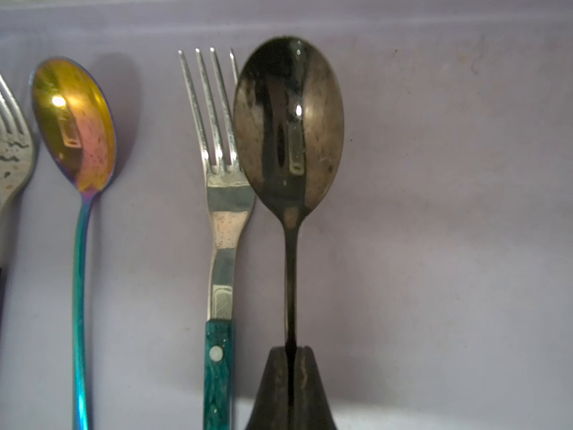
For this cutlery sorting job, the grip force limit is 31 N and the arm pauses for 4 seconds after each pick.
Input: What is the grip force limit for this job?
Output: 31 N
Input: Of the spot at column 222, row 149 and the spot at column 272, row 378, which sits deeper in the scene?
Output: The spot at column 222, row 149.
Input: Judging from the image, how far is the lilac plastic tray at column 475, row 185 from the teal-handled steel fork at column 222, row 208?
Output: 11.0 centimeters.
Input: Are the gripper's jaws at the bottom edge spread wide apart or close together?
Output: Close together
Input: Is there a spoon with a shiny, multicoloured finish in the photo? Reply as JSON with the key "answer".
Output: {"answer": "yes"}
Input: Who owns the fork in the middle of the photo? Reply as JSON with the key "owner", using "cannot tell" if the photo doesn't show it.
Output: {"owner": "cannot tell"}
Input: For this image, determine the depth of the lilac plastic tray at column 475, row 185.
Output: 9.9 centimeters.
